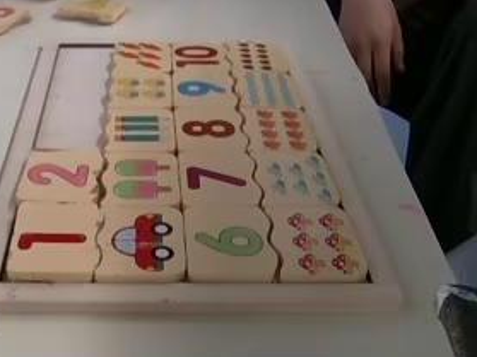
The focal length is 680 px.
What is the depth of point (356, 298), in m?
0.21
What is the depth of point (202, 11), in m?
0.40
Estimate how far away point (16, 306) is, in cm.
20.3
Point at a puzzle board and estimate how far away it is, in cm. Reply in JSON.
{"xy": [176, 181], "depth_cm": 25.2}
